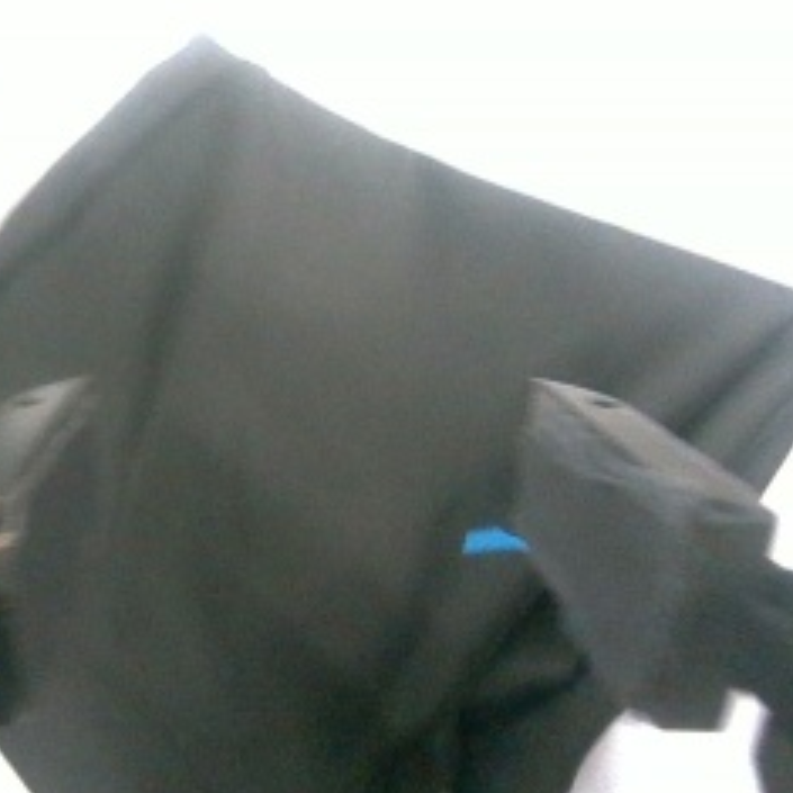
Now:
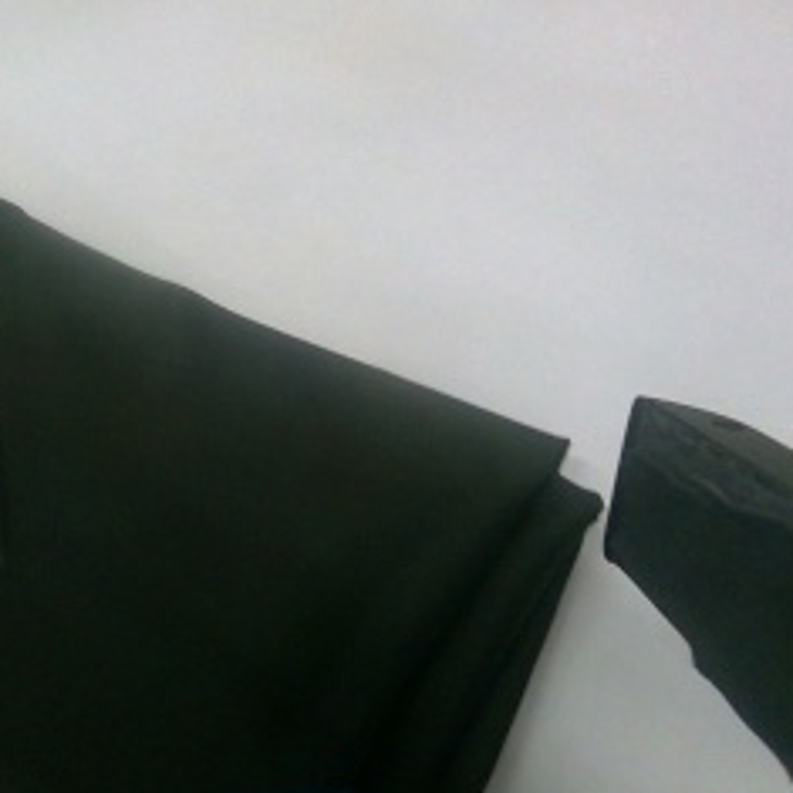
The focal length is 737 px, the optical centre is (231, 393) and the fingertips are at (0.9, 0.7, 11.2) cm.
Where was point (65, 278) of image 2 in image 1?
[306, 145]
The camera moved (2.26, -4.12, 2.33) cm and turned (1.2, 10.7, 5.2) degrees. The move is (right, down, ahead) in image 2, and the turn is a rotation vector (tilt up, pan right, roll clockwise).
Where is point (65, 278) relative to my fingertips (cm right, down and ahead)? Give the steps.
Same point in image 1: (306, 145)
Lens distortion: small
With the camera's turn undone = (306, 145) rotated by (-1.2, -10.7, -5.2) degrees = (146, 162)
Parallax in y = 162 - 278 = -116 px
Pixels from centre = 162 - 393 = -231 px
Depth = (focal length × move down - pixels from centre × move ahead) / parallax = (737 × (-4.12) - (-231) × 2.33) / (-116) = (-3036.44 - (-538.23)) / (-116) = -2498.21 / (-116) = 21.5 cm
Right of the camera = (x - centre x) × depth / focal length = (65 - 231) × 21.5 / 737 = -4.8 cm
Down from the camera = (y - centre y) × depth / focal length = (278 - 393) × 21.5 / 737 = -3.4 cm
From the fingertips = (right, down, depth) - fingertips = (-4.8, -3.4, 21.5) - (0.9, 0.7, 11.2) = (-5.7, -4.1, 10.3) cm
Between the fingers? no
